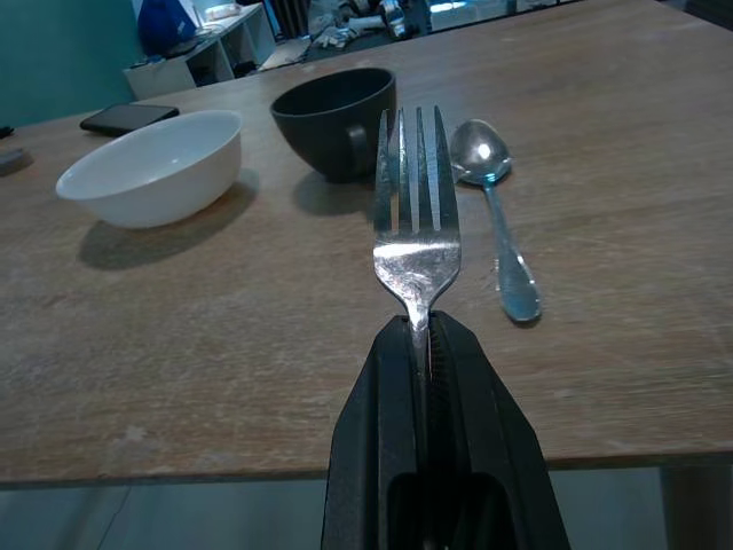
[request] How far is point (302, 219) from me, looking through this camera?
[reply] 30.9 centimetres
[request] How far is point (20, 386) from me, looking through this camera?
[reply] 24.5 centimetres
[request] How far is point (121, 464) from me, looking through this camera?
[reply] 19.1 centimetres
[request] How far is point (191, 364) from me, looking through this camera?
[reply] 22.4 centimetres
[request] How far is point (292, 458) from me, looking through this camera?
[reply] 17.3 centimetres
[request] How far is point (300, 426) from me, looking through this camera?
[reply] 18.3 centimetres
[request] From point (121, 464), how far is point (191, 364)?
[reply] 5.0 centimetres
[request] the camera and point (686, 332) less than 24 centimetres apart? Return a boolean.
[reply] true
